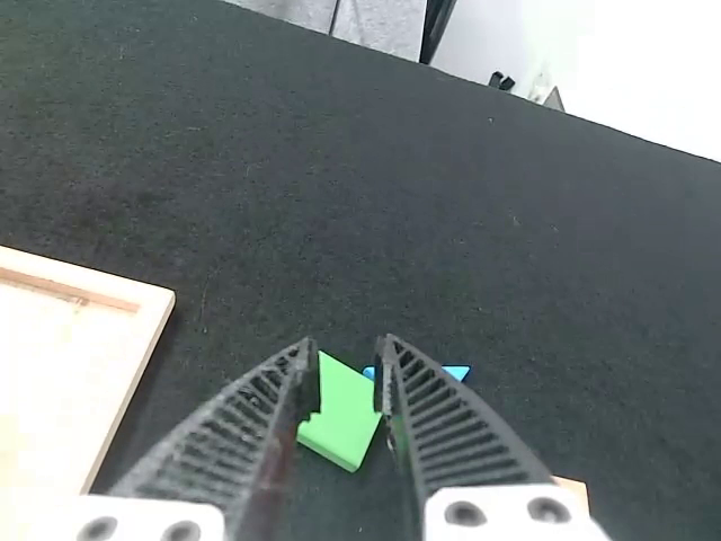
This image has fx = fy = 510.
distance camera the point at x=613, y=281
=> 30.2 cm
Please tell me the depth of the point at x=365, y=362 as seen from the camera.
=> 22.7 cm
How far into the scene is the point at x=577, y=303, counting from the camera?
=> 28.3 cm
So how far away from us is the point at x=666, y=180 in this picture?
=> 38.4 cm
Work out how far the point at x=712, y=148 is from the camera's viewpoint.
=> 59.2 cm
